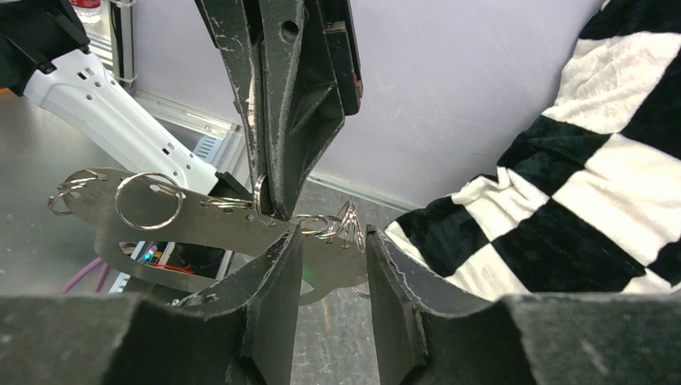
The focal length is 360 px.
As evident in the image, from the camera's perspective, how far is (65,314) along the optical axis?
0.032 metres

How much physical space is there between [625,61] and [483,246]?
1.108 ft

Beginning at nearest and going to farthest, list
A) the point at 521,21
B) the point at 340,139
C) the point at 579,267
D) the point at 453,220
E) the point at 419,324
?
the point at 419,324, the point at 579,267, the point at 521,21, the point at 453,220, the point at 340,139

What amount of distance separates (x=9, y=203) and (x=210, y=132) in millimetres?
323

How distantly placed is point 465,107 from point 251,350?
683mm

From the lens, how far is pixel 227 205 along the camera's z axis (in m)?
0.148

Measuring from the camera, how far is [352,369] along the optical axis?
49.9 centimetres

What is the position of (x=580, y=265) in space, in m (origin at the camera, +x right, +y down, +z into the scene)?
(0.349, 0.107, 0.514)

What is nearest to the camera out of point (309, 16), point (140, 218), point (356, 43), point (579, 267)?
point (140, 218)

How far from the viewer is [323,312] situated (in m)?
0.539

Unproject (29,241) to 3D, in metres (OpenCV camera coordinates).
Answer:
(-0.398, 0.062, 0.445)

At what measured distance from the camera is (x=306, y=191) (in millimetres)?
694

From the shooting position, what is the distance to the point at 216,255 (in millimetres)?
498

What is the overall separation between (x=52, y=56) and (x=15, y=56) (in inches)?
1.05

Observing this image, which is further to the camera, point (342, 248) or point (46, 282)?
point (46, 282)

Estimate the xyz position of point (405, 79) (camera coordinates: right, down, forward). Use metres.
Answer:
(0.117, -0.204, 0.642)

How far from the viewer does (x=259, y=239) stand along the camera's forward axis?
16.2cm

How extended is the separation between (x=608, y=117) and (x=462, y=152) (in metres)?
0.263

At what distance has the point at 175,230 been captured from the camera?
0.149 metres

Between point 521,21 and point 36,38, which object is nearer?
point 36,38

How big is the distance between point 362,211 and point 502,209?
25.7cm

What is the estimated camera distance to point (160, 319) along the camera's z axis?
38 mm

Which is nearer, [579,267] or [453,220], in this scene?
[579,267]
